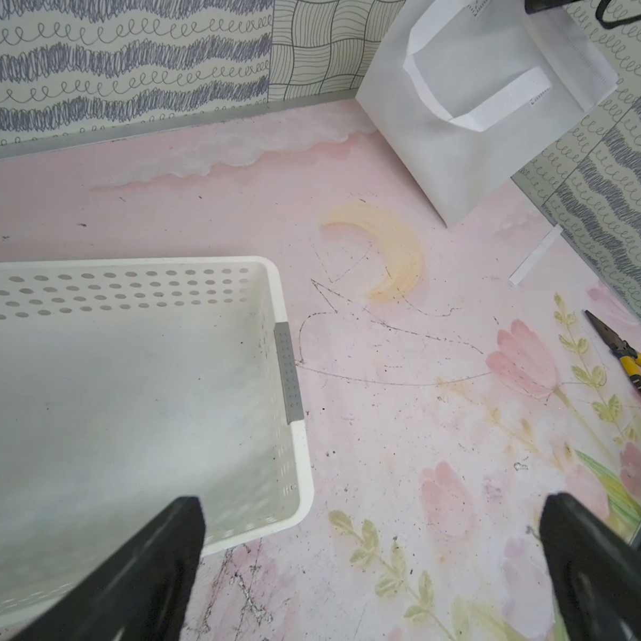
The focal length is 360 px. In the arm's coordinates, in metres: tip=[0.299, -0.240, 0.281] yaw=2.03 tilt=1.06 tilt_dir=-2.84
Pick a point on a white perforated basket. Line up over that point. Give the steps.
White perforated basket: at (78, 392)
Going straight down, the gripper lands at: (290, 544)
Error right in the image ~ -0.194 m
Error up in the image ~ 0.104 m
Image right, in the arm's axes = (cos(yaw), sin(yaw)) = (cos(2.03), sin(2.03)) = (-0.443, 0.896)
Image up, in the arm's axes = (-sin(yaw), cos(yaw)) = (-0.896, -0.443)
Move = error right * image right + error up * image up = -0.194 * (-0.443, 0.896) + 0.104 * (-0.896, -0.443) = (-0.007, -0.220) m
Target = tip + move = (0.299, -0.240) + (-0.007, -0.220) = (0.292, -0.460) m
Length of the move = sqrt((-0.007)**2 + (-0.220)**2) = 0.220 m
Already lined up (within 0.02 m)? 0.220 >= 0.02, so no
